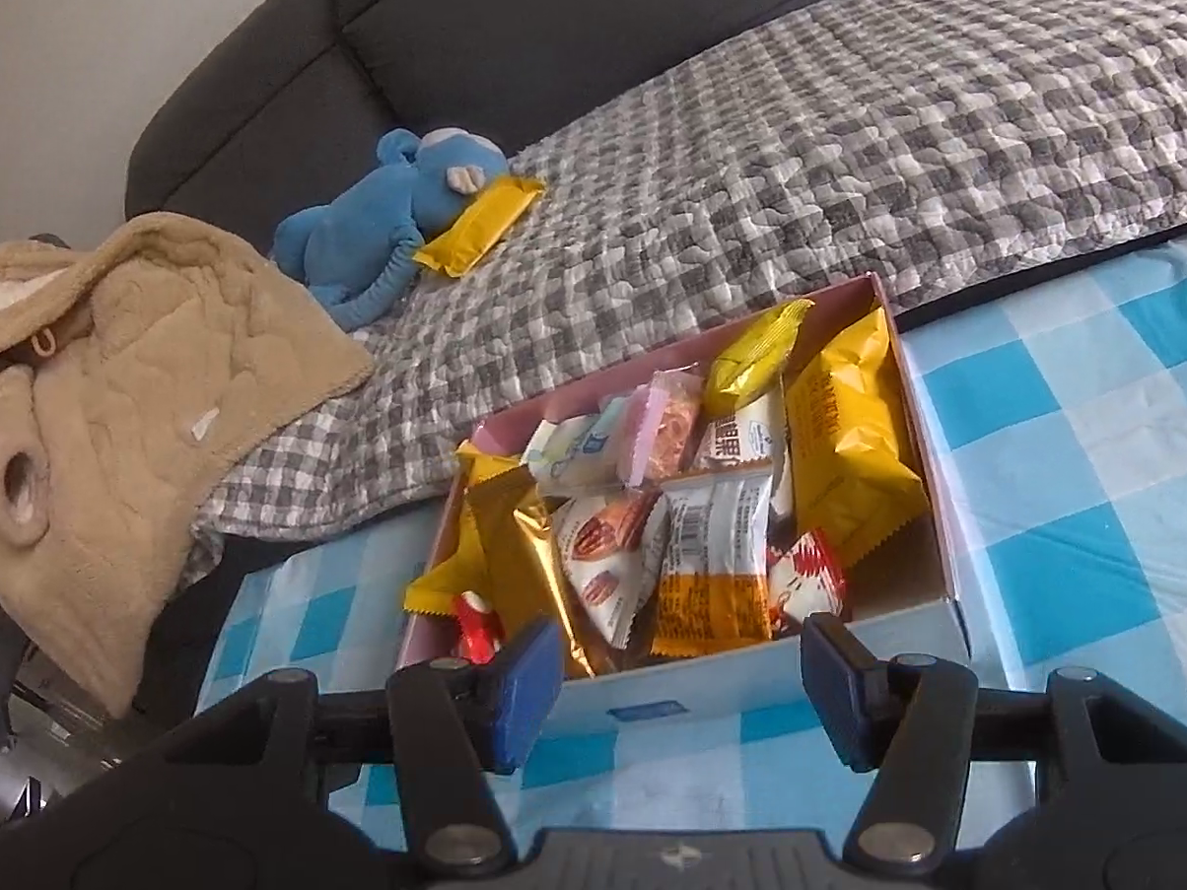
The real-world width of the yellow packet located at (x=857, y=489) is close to 4.7 centimetres.
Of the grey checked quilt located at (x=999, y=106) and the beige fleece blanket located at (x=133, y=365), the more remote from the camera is the beige fleece blanket.
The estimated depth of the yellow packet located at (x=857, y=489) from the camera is 26.8 centimetres.
